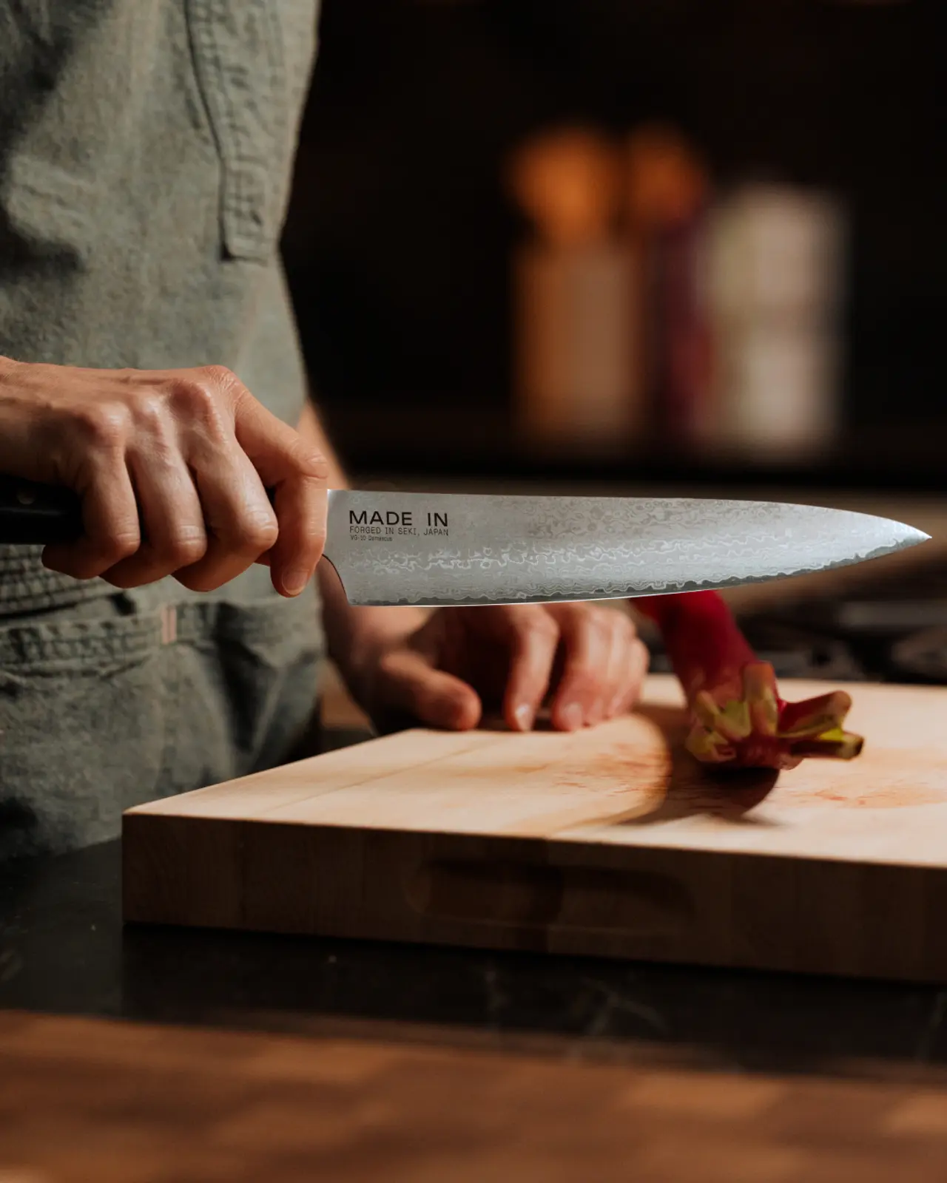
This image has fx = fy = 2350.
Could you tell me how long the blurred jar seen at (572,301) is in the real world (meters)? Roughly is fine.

about 0.3 m

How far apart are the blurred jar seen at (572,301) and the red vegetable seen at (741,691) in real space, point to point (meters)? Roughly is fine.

about 1.4 m

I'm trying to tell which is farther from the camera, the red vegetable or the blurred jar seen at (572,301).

the blurred jar

